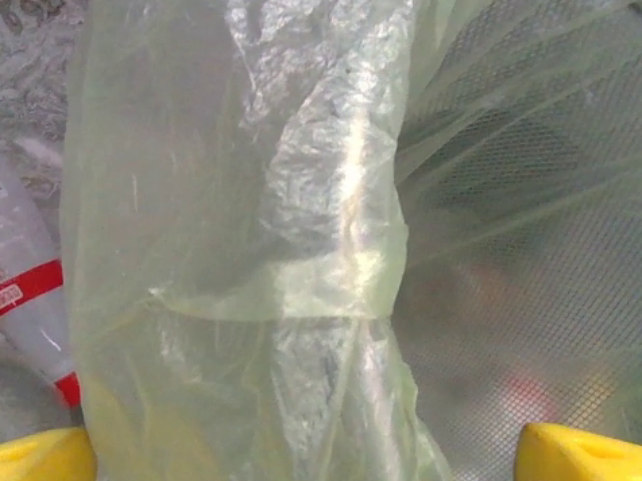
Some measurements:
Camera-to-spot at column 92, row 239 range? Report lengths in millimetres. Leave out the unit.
82
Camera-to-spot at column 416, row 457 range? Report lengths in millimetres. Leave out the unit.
66
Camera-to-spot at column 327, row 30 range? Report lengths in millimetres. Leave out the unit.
79
